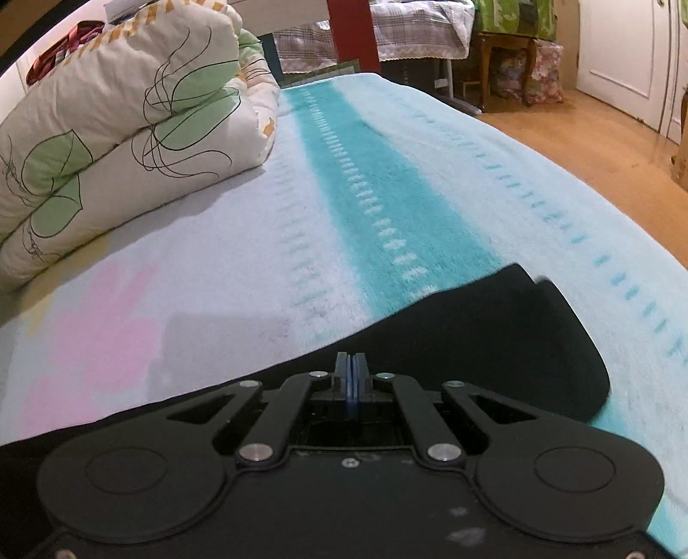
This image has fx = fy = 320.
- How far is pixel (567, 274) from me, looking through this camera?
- 21.0 cm
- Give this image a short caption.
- Black fabric on a bed beside folded bedding
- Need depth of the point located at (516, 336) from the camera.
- 18.1 cm
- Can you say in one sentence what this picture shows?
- My black gripper is over a piece of black fabric lying on a bed with a pale blue, turquoise and white cover, with folded leaf-patterned bedding at the left.
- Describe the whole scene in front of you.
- I'm looking across a bed with a soft cover in white, pale blue and turquoise, with a pink patch on the left, and a black piece of fabric lies just beyond my gripper. A folded quilt or similar bedding with green leaves and dark line drawings sits on the left side. Behind the bed are a wooden floor, a white door, a small wooden table or stool with a green cloth, and something covered in plaid cloth.
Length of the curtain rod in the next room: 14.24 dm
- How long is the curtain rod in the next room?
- 14.24 dm
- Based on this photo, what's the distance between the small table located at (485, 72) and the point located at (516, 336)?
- 155.4 cm
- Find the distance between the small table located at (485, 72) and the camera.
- 115.8 cm
